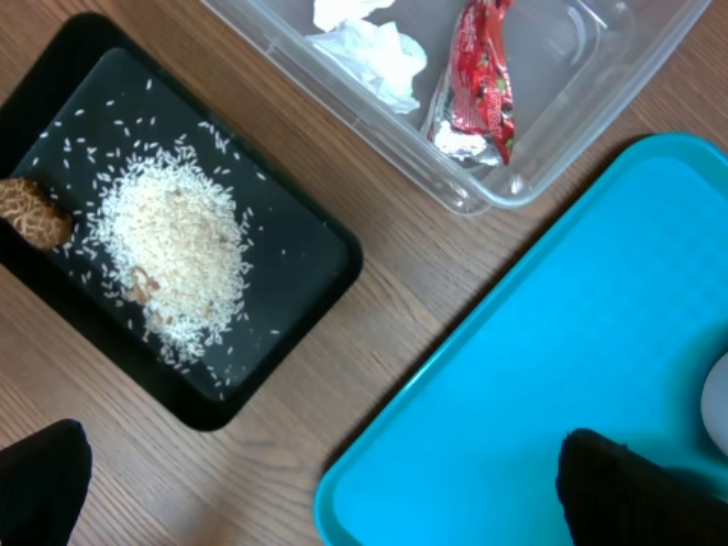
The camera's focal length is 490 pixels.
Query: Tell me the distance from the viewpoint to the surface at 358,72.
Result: 34.4 cm.
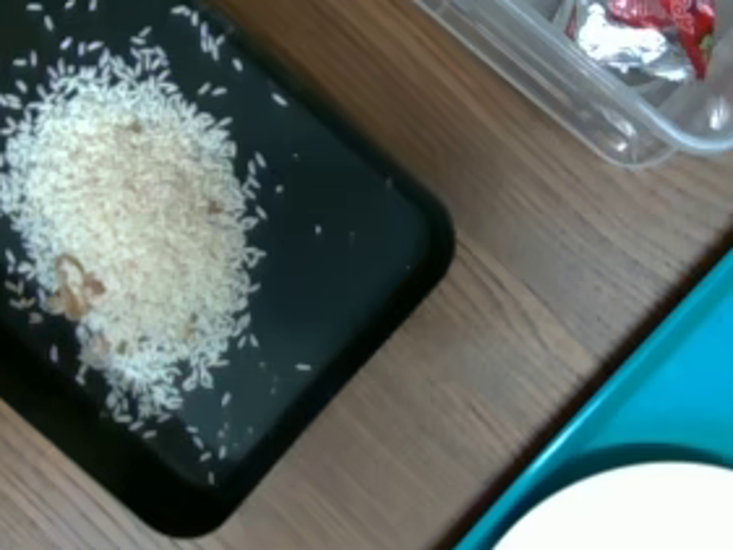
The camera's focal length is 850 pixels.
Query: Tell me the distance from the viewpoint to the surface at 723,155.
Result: 36.8 cm.
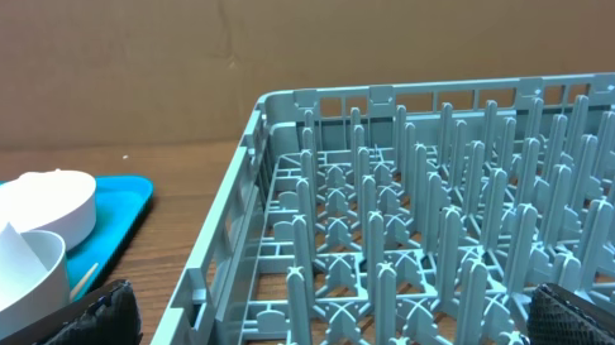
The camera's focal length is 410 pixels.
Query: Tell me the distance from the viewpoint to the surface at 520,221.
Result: 28.4 cm.
